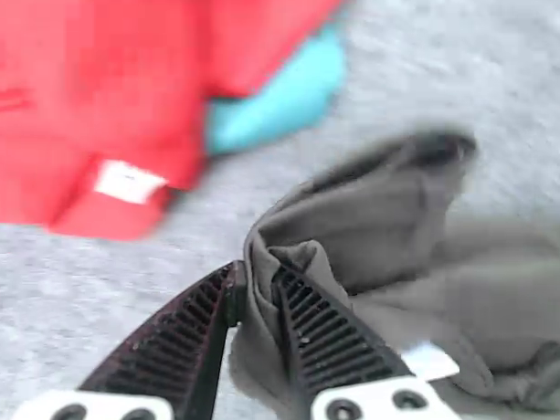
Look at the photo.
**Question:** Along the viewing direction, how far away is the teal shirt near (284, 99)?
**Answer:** 15.2 cm

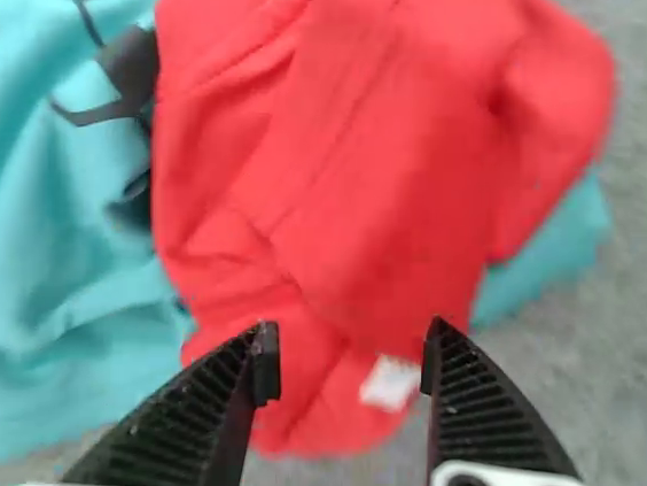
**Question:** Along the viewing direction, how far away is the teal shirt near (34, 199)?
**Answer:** 14.2 cm

